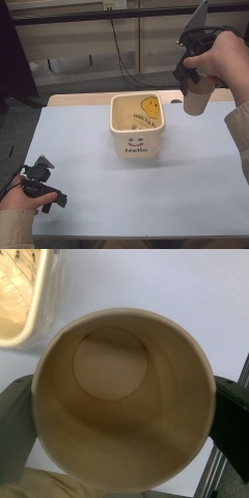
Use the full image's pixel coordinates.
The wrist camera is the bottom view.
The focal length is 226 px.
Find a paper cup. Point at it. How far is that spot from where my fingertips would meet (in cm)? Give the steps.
Where the fingertips would meet: at (118, 386), depth ≈ 11.2 cm
Paper cup: at (124, 399), depth ≈ 17.8 cm
Ahead = object depth - fingertip depth = 17.8 - 11.2 = 6.6 cm
Right of the fingertips ≈ 1.1 cm
Down from the fingertips ≈ 1.4 cm
Total distance = sqrt(ahead^2 + right^2 + down^2) = sqrt(6.6^2 + 1.1^2 + 1.4^2) = 6.8 cm
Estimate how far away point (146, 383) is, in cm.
17.1
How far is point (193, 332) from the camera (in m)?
0.382
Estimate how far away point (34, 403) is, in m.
0.085
